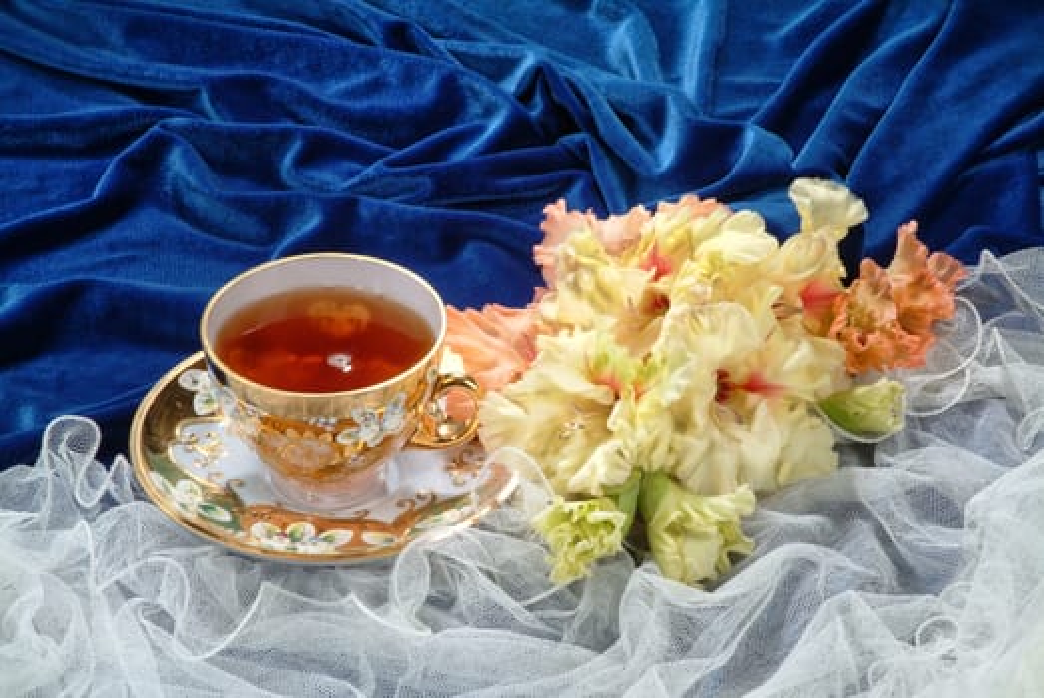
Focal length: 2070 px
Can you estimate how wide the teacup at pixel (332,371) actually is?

The teacup at pixel (332,371) has a width of 90 millimetres.

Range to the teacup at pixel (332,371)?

The camera sees the teacup at pixel (332,371) at a depth of 770 millimetres.

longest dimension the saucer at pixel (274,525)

In real life, the saucer at pixel (274,525) is about 140 millimetres long.

